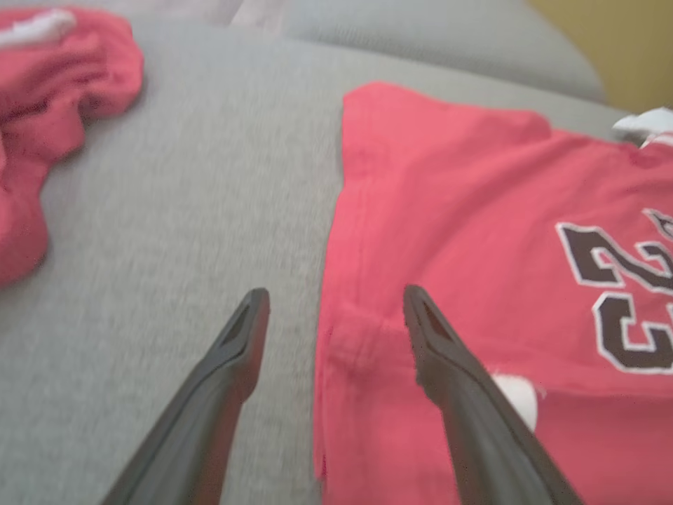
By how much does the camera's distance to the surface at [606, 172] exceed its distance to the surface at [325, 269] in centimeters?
9.1
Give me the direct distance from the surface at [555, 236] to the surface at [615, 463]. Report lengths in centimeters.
12.0
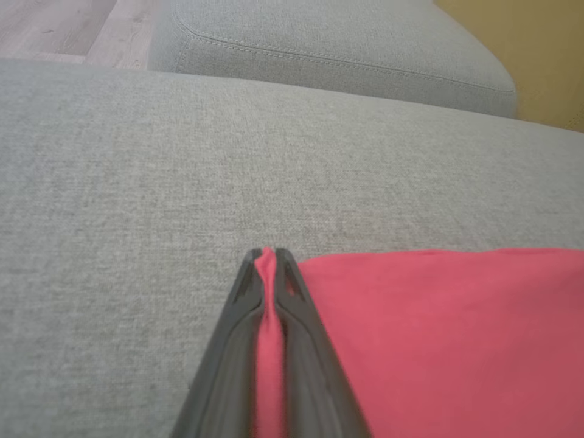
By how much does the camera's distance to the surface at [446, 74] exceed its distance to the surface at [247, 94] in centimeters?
23.8
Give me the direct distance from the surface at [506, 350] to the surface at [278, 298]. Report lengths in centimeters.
7.8
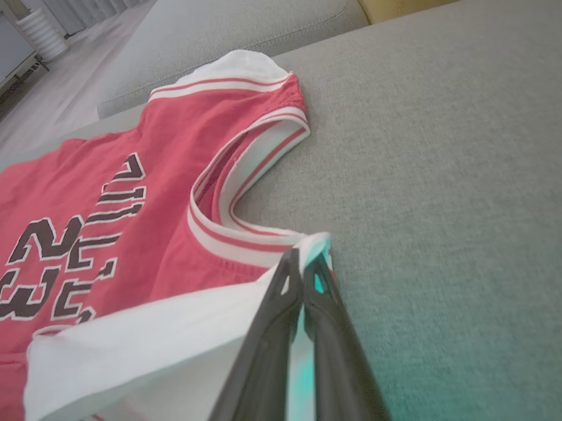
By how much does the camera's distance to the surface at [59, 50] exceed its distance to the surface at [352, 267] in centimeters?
270.2
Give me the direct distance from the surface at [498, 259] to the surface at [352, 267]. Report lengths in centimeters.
6.9
